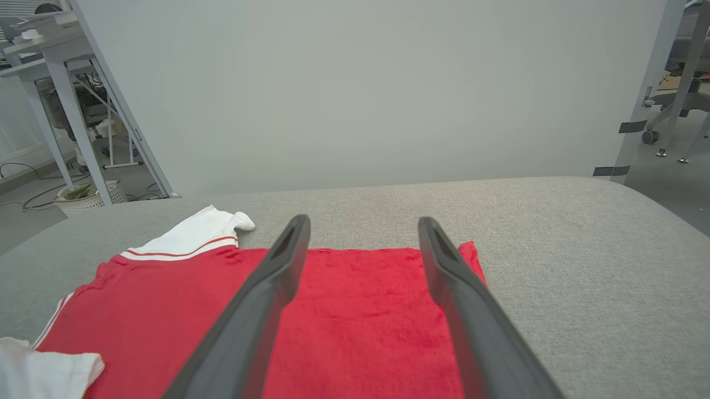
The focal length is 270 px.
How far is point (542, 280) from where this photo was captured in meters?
0.245

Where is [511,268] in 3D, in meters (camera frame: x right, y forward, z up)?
(0.152, 0.261, -0.068)

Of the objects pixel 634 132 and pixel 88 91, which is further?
pixel 88 91

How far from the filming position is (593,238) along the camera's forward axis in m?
0.286

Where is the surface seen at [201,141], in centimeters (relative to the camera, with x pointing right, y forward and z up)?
(-41.9, 74.4, 15.8)

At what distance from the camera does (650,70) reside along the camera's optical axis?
1.455 feet

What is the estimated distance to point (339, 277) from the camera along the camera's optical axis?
0.275 m

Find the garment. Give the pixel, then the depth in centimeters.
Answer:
(355,321), 23.1 centimeters

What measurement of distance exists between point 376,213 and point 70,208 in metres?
1.620

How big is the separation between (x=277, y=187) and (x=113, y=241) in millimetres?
402

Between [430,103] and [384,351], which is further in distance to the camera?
[430,103]

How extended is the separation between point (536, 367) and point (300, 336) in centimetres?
20.7

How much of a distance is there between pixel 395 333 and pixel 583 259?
0.203 m

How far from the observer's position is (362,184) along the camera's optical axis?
27.48 inches

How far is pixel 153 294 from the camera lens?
28.9cm

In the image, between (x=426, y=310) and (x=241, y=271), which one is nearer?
(x=426, y=310)

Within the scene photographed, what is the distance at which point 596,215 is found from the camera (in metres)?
0.321

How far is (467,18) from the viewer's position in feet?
1.530
